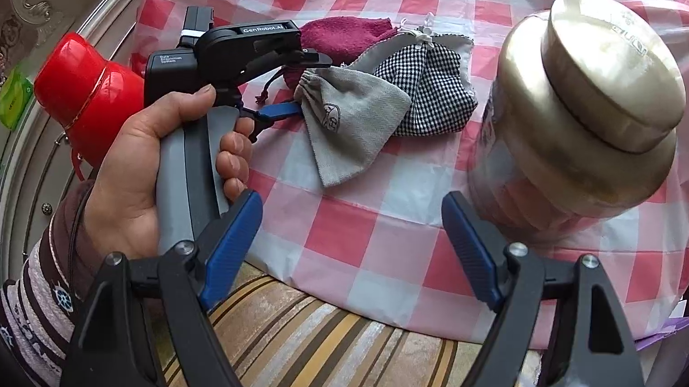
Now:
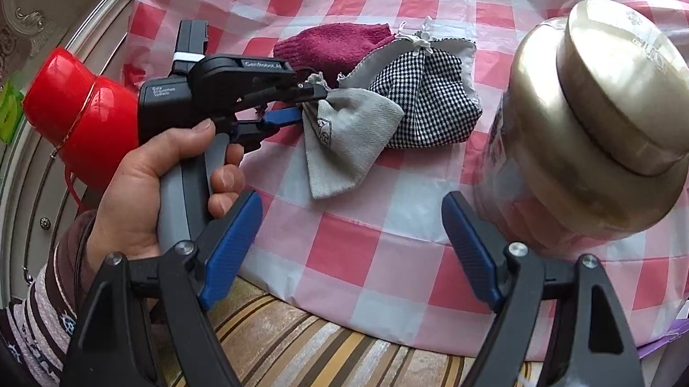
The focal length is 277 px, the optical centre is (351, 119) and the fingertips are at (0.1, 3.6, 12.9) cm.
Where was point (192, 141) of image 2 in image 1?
[193, 102]
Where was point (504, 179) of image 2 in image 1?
[496, 163]
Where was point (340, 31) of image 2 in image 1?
[343, 24]
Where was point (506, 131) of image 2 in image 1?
[497, 119]
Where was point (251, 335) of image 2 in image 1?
[249, 314]
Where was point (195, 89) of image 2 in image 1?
[200, 58]
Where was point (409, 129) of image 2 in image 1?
[409, 118]
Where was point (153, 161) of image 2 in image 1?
[154, 122]
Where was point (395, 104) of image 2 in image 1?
[403, 92]
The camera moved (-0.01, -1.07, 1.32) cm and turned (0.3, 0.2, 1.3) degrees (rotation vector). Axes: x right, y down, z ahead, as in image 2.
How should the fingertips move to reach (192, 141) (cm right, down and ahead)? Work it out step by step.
Match in image 1: (193, 102)
Lens distortion: too large to triangulate
Depth ≈ 14.9 cm
Right of the camera ≈ -9.8 cm
Down from the camera ≈ 1.3 cm
Offset = (right, down, depth) - fingertips = (-9.8, 1.3, 14.9) - (0.1, 3.6, 12.9) = (-9.9, -2.3, 2.0) cm
If I closed now, would that point be between the fingertips? no
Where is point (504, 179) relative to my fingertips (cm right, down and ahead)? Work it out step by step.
Match in image 1: (496, 163)
Lens distortion: too large to triangulate
Depth ≈ 15.2 cm
Right of the camera ≈ 9.6 cm
Down from the camera ≈ 3.8 cm
Offset = (right, down, depth) - fingertips = (9.6, 3.8, 15.2) - (0.1, 3.6, 12.9) = (9.5, 0.2, 2.3) cm
If I closed now, would that point be between the fingertips? no
